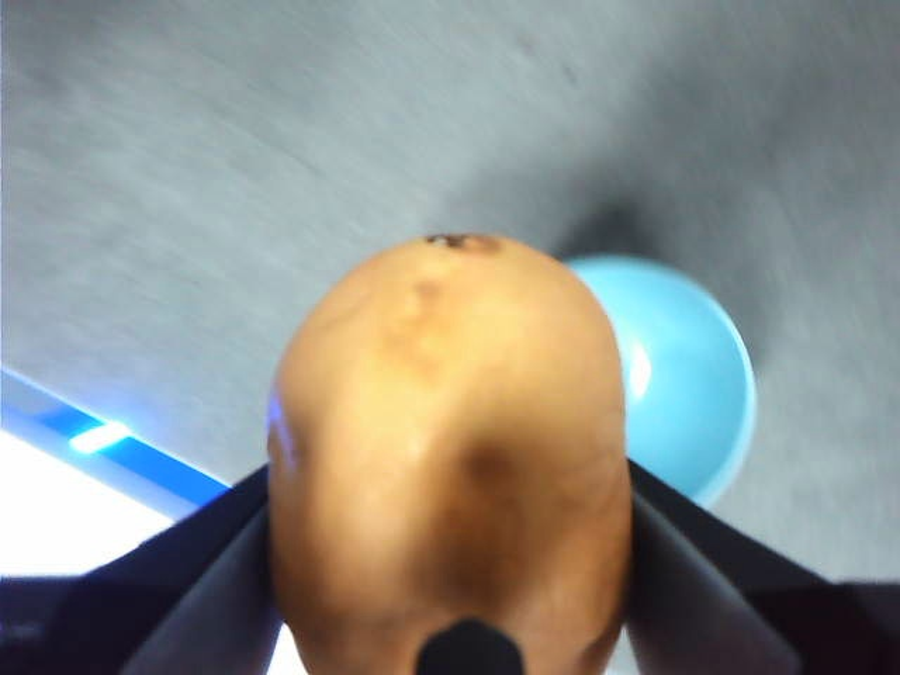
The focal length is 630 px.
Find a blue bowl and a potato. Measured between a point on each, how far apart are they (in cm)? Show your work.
Blue bowl: at (682, 371), depth ≈ 29.2 cm
Potato: at (450, 450), depth ≈ 7.7 cm
Difference in the image plane ≈ 10.3 cm
Depth difference = 29.2 - 7.7 = 21.5 cm
Total distance = sqrt(difference in the image plane^2 + depth difference^2) = sqrt(10.3^2 + 21.5^2) = 23.8 cm
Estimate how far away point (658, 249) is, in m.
0.304
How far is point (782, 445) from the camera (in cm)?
32.1
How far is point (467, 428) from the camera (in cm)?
7.8
